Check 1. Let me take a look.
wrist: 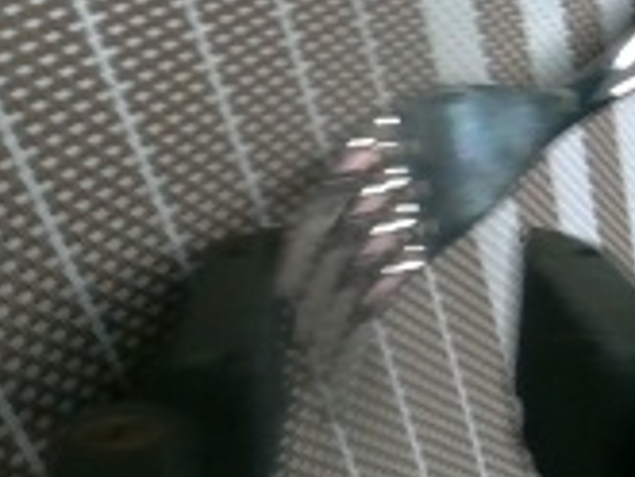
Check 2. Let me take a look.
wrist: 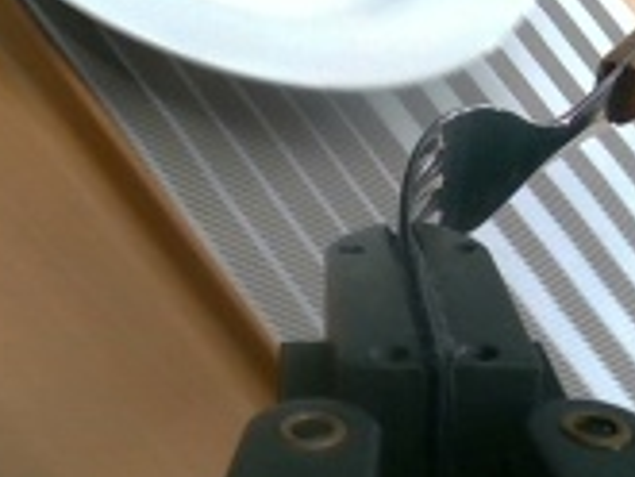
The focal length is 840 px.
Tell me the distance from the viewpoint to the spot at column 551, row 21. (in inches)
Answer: 12.1 inches
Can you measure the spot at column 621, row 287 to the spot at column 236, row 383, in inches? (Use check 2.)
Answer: 5.6 inches
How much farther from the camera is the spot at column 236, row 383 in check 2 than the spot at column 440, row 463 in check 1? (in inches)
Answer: 2.4 inches
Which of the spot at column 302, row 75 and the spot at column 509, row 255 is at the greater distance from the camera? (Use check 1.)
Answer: The spot at column 509, row 255
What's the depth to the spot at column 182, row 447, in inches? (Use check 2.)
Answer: 7.4 inches
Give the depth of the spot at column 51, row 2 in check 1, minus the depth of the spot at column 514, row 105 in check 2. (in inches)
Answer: -7.9 inches
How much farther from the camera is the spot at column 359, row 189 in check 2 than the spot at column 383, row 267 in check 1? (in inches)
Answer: 4.9 inches
